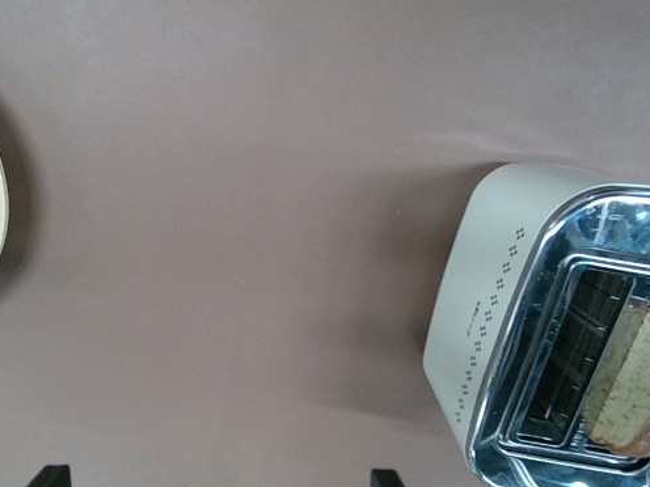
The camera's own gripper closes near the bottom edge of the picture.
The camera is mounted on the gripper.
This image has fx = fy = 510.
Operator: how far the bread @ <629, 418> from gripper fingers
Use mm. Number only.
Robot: 314
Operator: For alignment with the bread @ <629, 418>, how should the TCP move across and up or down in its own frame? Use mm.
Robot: 262 right and 43 down
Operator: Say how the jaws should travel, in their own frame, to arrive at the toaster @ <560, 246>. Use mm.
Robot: 210 right, 72 up and 174 forward
